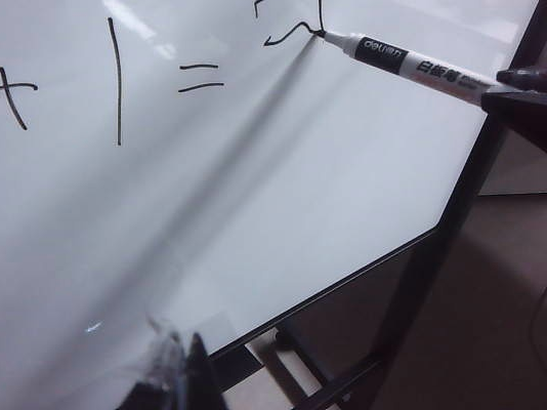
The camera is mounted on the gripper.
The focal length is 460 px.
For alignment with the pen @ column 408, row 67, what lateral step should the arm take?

For the pen @ column 408, row 67: 10.7 cm right.

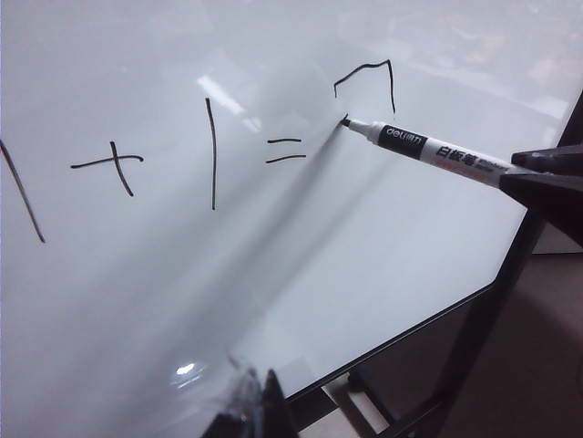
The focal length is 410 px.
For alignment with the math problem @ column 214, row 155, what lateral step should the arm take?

For the math problem @ column 214, row 155: 4.1 cm left.

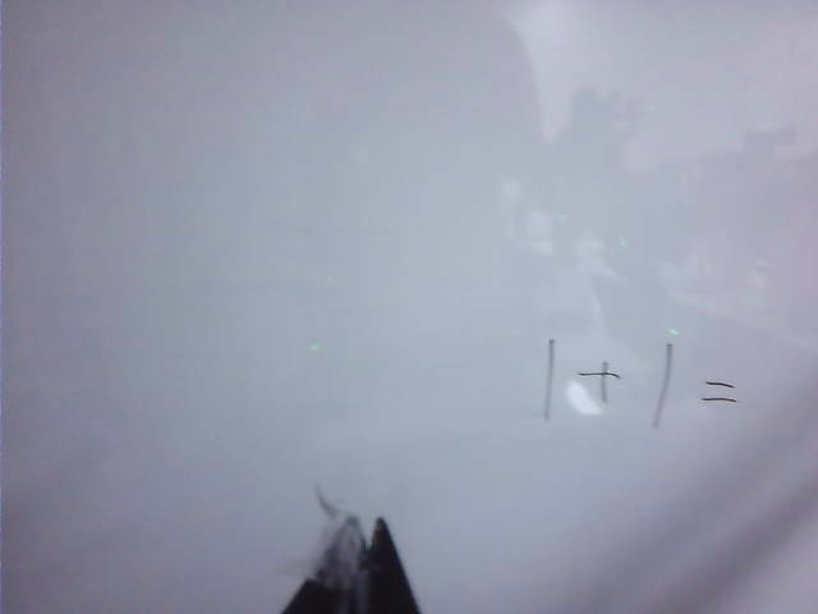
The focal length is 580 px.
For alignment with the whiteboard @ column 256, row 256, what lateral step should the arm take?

For the whiteboard @ column 256, row 256: 10.6 cm left.

